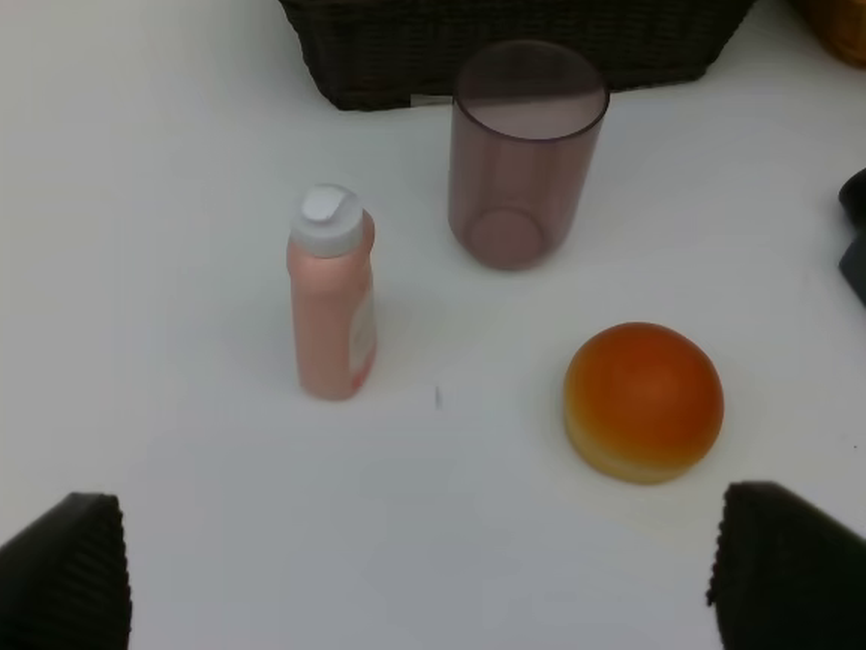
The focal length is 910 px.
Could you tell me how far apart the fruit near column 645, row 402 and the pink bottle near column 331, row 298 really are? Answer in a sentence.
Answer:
A string stretched from the fruit to the pink bottle would measure 133 millimetres.
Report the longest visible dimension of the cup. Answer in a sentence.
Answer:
Tip to tip, the cup measures about 112 millimetres.
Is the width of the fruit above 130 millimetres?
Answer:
No
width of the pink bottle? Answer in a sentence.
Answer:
A grasp on the pink bottle requires a jaw opening of about 33 millimetres.
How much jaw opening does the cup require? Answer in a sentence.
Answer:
The width across the cup works out to 64 millimetres.
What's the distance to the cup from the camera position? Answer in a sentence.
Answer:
The cup lies at roughly 384 millimetres from the camera.
